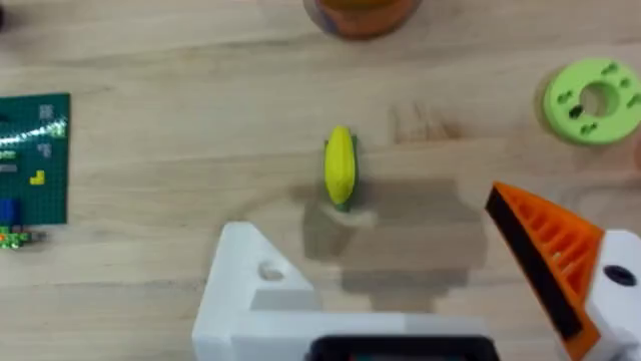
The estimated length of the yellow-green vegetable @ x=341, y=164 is 9.2 centimeters.
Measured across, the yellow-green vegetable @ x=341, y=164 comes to 3.5 centimeters.
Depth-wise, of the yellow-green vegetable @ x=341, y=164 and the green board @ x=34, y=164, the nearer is the yellow-green vegetable.
